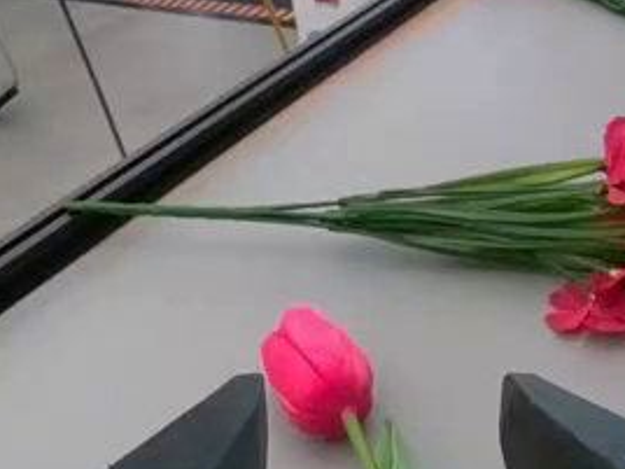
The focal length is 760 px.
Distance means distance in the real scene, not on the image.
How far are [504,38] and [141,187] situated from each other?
0.271m

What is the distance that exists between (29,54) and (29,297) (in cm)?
314.8

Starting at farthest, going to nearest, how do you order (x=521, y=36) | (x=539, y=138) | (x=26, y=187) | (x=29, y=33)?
(x=29, y=33), (x=26, y=187), (x=521, y=36), (x=539, y=138)

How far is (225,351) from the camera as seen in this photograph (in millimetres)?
285

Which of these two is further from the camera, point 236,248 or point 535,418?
point 236,248

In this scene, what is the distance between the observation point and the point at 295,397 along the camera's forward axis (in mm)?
231

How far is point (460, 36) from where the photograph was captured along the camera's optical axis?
523 millimetres

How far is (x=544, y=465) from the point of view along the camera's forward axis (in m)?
0.088

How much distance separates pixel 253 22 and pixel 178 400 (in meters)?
3.068

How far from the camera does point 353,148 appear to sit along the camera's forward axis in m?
0.408

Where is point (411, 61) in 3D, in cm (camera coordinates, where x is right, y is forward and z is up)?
(6.4, 49.7, 11.1)

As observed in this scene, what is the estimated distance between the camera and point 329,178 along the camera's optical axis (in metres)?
0.383

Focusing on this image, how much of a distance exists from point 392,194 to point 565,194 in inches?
2.76

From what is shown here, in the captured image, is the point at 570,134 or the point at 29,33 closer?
the point at 570,134

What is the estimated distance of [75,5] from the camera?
3.700 m

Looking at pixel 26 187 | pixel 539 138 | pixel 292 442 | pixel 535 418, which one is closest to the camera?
pixel 535 418

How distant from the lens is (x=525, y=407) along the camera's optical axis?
0.093 m

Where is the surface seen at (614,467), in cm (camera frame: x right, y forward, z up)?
(3.0, 7.3, -2.3)

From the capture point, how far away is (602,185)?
296 mm

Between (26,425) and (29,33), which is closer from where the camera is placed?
(26,425)

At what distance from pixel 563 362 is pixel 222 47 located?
2875 mm

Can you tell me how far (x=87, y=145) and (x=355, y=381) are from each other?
7.741ft

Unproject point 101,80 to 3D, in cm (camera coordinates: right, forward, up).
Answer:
(-78.7, 287.4, 57.1)
